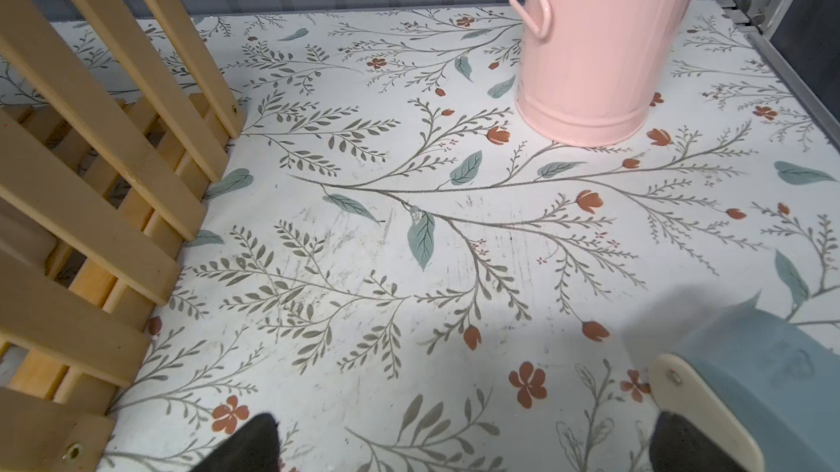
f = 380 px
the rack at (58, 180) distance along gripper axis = 7.1 centimeters
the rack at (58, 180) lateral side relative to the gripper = left
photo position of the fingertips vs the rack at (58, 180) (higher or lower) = lower
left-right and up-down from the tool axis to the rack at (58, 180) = left by 15.7 centimeters, then up by 3.6 centimeters
